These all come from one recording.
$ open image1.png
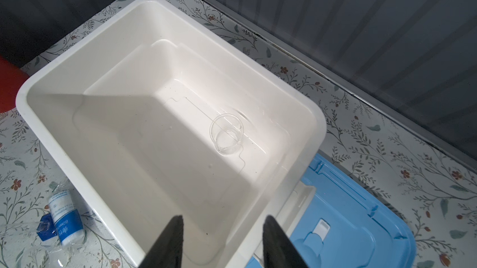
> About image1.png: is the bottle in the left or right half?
left
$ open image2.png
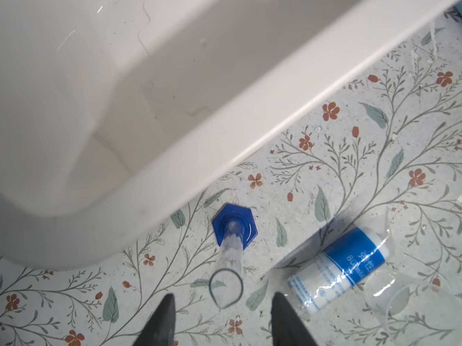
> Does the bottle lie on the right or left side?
right
